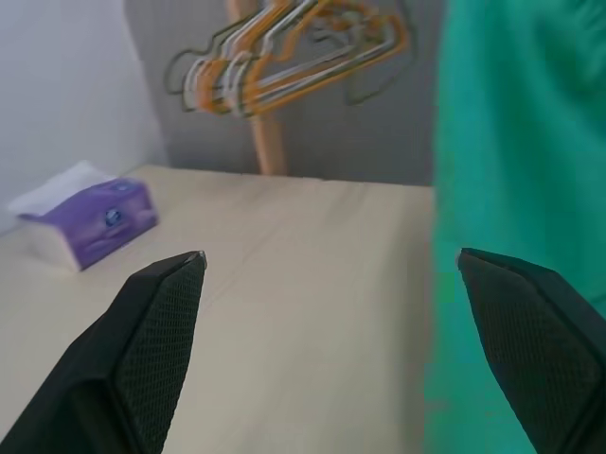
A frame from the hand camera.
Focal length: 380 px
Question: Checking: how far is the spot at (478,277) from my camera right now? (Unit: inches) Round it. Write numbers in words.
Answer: Four inches

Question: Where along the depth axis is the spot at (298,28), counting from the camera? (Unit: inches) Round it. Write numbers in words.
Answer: Seventeen inches

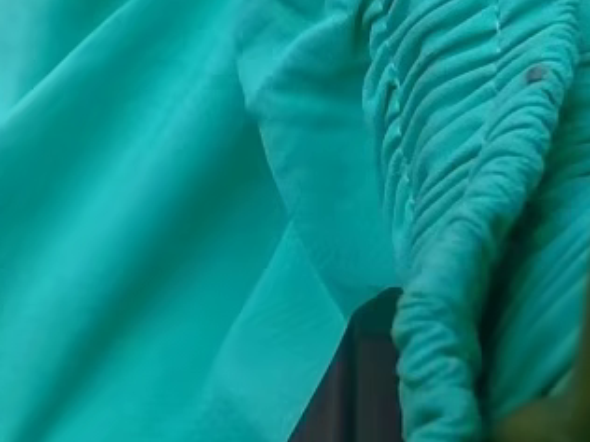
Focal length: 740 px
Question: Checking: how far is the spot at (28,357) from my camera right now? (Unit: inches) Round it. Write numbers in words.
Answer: Five inches

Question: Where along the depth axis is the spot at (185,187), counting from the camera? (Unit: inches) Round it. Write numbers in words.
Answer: Four inches

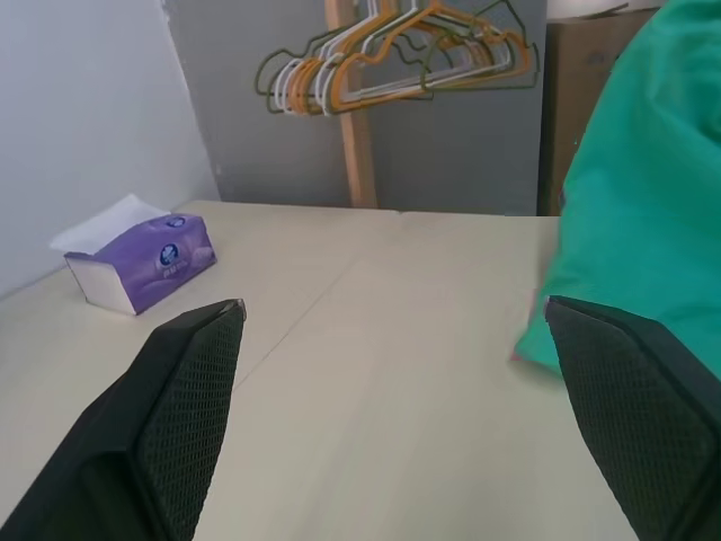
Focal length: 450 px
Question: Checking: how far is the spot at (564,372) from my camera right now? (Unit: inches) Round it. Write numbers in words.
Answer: Four inches

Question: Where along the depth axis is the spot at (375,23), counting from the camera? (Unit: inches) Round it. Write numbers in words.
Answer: Eighteen inches

